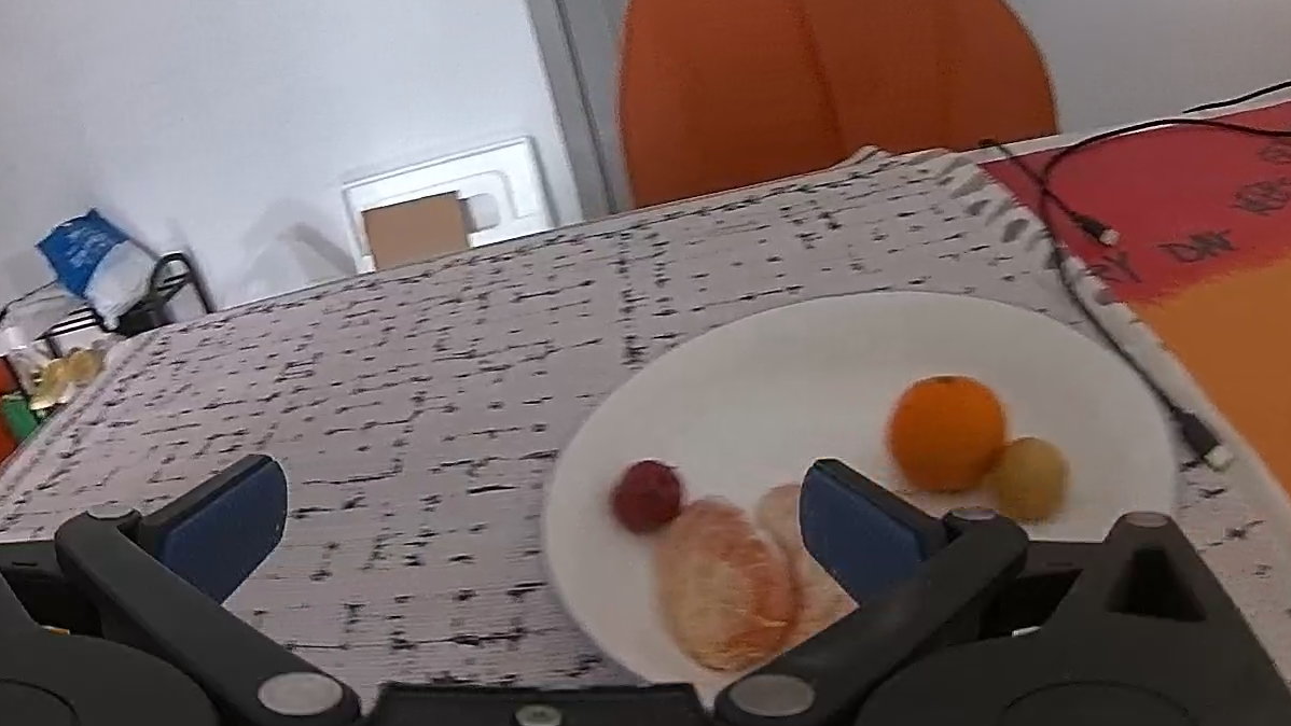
**Swinging the camera right or left would put the yellow-brown fruit at (1026, 477) closer to the centre of view. Which is it?
A: right B: left**
A

**A hand sweeping in sideways from the right side of the frame would come level with which one first, the yellow-brown fruit at (1026, 477) or the red fruit at (647, 493)?
A: the yellow-brown fruit B: the red fruit**
A

